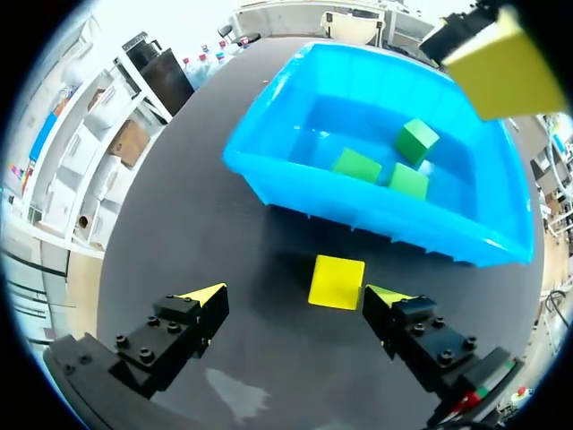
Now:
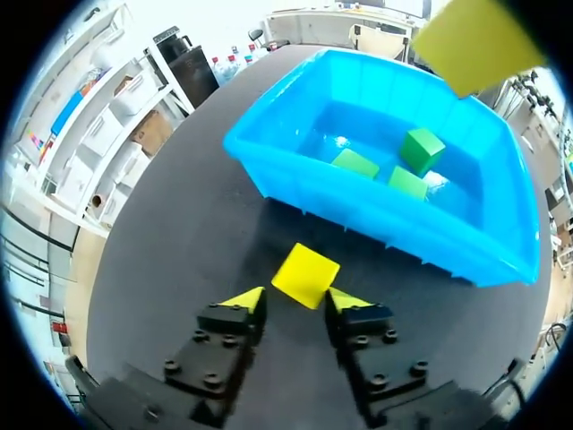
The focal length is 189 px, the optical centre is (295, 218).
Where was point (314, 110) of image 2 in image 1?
[304, 108]
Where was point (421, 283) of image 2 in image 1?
[426, 270]
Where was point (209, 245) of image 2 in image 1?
[216, 261]
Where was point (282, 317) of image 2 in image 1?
[302, 322]
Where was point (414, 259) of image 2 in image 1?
[419, 249]
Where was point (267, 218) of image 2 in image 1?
[271, 225]
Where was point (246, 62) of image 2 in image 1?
[218, 59]
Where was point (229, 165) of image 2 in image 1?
[222, 174]
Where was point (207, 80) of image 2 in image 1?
[179, 82]
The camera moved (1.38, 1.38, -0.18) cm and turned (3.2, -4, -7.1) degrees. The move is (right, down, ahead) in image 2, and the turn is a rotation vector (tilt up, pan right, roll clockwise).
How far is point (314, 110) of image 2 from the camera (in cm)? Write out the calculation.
In image 1: (304, 108)
Lens distortion: too large to triangulate
Estimated depth ≈ 16.7 cm
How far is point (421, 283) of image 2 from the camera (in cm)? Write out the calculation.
In image 1: (426, 270)
Lens distortion: too large to triangulate
Estimated depth ≈ 11.7 cm
